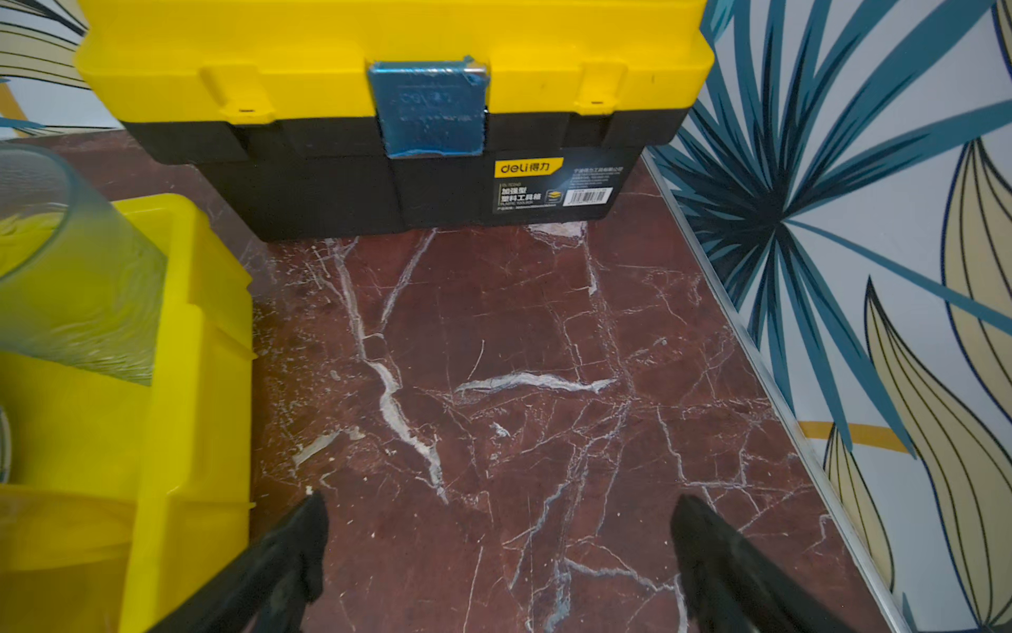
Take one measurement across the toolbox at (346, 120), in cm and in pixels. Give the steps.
Physical span ≈ 34.0 cm
Edges: (120, 120), (682, 120)
Span in the image = 682 - 120 = 562 px
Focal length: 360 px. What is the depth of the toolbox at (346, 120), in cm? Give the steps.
Distance = focal length · physical span / span in the image = 360 · 34.0 / 562 = 21.8 cm
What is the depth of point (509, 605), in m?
0.225
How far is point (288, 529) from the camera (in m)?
0.079
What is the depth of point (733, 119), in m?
0.351
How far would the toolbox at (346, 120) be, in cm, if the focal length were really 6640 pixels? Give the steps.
Distance = focal length · physical span / span in the image = 6640 · 34.0 / 562 = 401.7 cm
